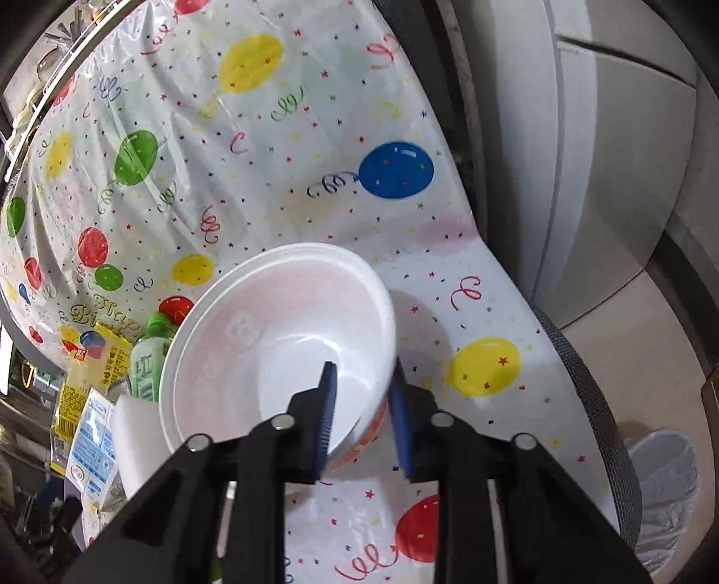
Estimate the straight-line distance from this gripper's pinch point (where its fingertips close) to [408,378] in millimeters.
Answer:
53

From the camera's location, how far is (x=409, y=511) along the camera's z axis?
12.1cm

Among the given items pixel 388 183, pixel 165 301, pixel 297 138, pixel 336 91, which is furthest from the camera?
pixel 165 301

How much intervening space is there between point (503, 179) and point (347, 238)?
0.334 meters

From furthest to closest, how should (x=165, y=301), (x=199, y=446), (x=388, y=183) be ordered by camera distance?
(x=165, y=301), (x=388, y=183), (x=199, y=446)

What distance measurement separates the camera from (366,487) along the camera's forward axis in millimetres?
138

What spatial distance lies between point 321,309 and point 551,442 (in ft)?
0.517

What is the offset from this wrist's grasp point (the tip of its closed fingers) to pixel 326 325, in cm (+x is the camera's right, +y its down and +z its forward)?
(-2.1, -2.3, 4.4)

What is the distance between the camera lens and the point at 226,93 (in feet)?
0.448

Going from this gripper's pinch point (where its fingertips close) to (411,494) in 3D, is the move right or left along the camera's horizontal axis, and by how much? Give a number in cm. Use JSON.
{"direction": "right", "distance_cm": 2.9}

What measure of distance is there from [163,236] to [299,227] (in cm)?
12.8

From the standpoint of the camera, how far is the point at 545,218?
1.076 feet

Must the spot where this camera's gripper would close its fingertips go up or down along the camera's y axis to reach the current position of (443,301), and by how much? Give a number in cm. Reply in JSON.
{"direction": "up", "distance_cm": 3.8}

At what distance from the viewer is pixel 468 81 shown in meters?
0.244

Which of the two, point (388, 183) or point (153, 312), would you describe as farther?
point (153, 312)

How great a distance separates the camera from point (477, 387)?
0.148 m

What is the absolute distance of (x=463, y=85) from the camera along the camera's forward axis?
247 millimetres

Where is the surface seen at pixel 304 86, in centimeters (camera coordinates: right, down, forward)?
(-3.6, -14.5, 14.2)

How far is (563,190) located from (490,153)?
15.8cm

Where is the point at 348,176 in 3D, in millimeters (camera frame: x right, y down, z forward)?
(-8, -93, 189)

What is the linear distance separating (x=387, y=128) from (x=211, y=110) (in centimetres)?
12.8

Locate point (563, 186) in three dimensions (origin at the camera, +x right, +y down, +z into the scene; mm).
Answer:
(257, -146, 254)

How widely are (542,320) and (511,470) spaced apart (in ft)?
0.421

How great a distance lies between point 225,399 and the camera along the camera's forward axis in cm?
16.2

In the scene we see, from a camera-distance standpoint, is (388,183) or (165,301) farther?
(165,301)

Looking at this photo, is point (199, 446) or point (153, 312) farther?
point (153, 312)

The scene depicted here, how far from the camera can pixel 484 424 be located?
0.133m
